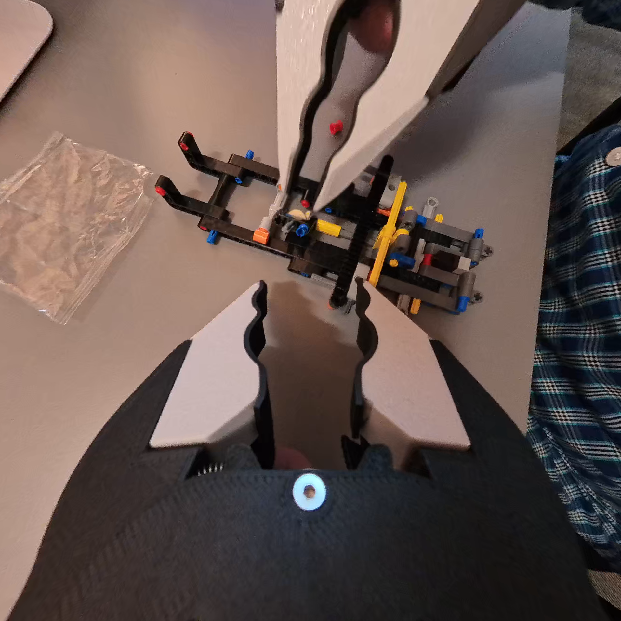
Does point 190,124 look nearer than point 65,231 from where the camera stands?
No

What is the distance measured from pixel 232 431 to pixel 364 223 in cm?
14.0

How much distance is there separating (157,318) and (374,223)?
0.147 m

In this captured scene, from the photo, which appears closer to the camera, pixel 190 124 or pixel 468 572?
pixel 468 572

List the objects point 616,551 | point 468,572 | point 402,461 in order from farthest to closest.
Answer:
1. point 616,551
2. point 402,461
3. point 468,572

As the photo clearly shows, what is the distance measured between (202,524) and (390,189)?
0.188 meters

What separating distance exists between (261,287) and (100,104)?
206mm

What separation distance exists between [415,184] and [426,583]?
0.214 metres

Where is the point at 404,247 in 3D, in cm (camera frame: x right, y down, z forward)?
(5.5, -3.7, 15.1)

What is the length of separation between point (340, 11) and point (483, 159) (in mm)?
163

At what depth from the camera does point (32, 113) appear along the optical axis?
0.188 metres

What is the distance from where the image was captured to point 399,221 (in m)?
0.175

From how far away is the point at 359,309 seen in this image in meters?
0.122

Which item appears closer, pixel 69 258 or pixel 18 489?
pixel 18 489

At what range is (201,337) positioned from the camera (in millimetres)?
93

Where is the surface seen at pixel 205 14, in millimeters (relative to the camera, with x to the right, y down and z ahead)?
(-89, -253, 224)

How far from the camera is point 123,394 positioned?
0.480 ft

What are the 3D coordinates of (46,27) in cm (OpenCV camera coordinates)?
(-20.5, -22.1, 20.5)

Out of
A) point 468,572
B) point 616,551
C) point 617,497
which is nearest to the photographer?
point 468,572

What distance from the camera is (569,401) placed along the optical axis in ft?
0.604

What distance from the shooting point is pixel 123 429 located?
0.211ft

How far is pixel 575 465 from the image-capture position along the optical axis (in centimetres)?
19.7

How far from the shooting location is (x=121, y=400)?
0.477 ft
